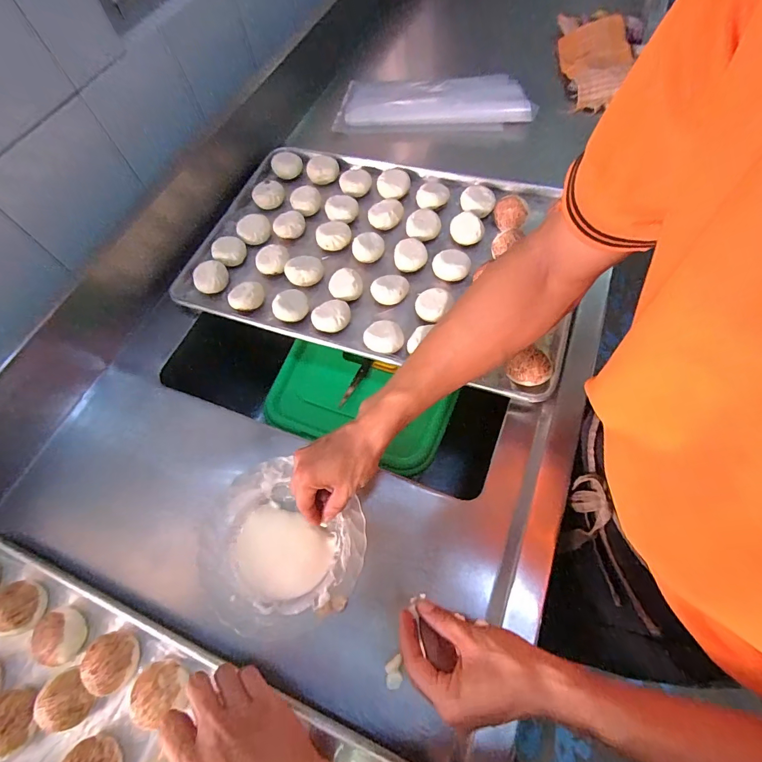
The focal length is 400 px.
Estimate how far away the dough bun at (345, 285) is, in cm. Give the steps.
Edges: (328, 285), (363, 285)
Real size ≈ 5.4 cm
Size in pixels = 363 − 328 = 35 px
Distance from the camera = focal length × real size ÷ size in pixels = 400 × 5.4 ÷ 35 = 61.7 cm
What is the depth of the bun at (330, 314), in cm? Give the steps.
Edges: (310, 316), (350, 316)
Real size ≈ 5.9 cm
Size in pixels = 350 − 310 = 40 px
Distance from the camera = focal length × real size ÷ size in pixels = 400 × 5.9 ÷ 40 = 59.0 cm
